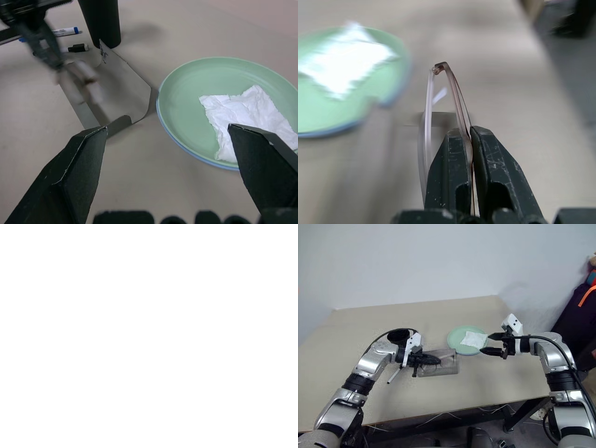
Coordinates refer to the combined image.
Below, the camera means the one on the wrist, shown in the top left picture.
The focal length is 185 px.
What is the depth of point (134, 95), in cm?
30.5
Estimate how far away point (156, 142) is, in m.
0.248
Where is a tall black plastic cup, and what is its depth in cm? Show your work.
Location: (100, 21)
Opposite edges: (86, 24), (119, 22)
Span in the image = √((119 − 86)² + (24 − 22)²) = 33 px
True span ≈ 6.3 cm
Depth = focal length × true span / span in the image = 185 × 6.3 / 33 = 35.3 cm
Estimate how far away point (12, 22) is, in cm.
19.7
